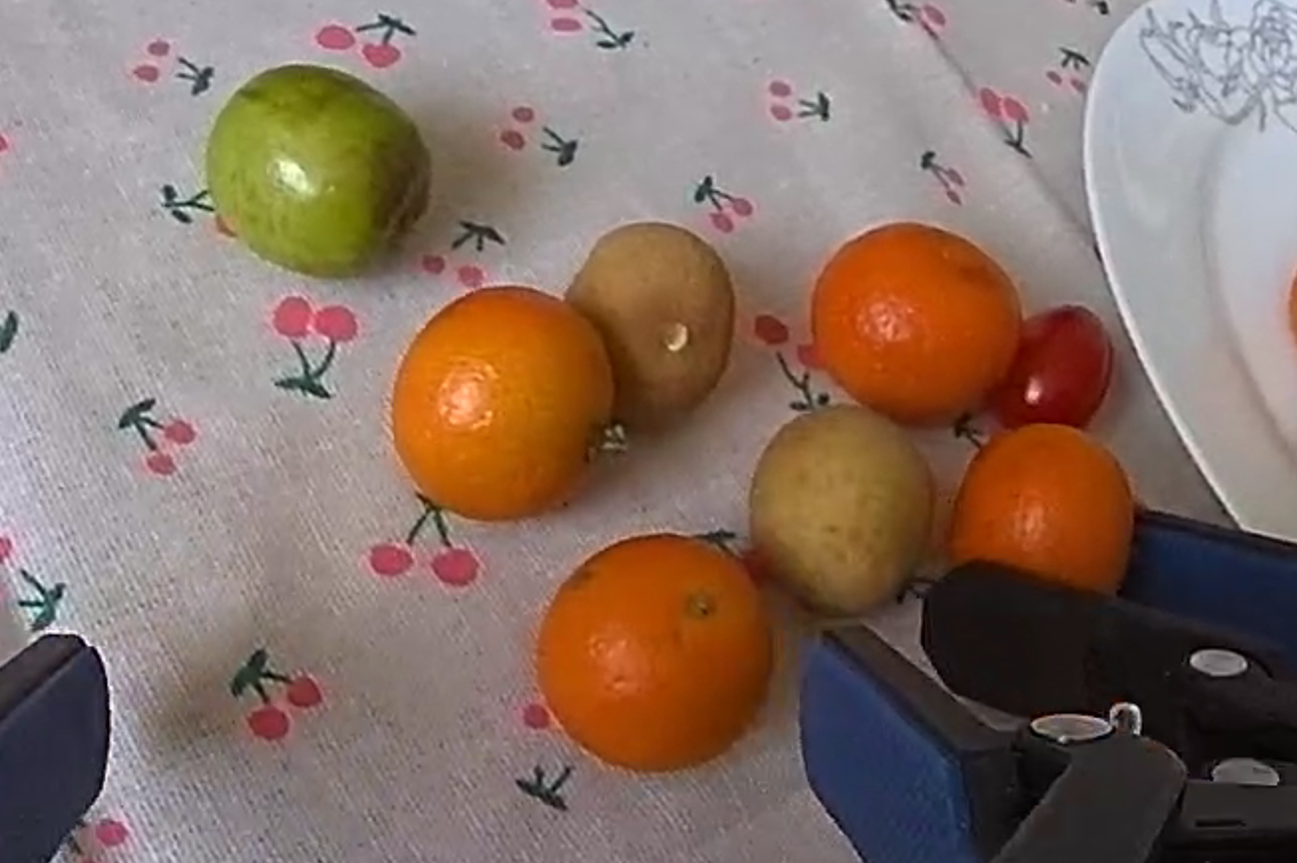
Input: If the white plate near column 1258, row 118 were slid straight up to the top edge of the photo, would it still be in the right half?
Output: yes
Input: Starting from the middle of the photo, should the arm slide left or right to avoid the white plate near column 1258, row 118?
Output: left
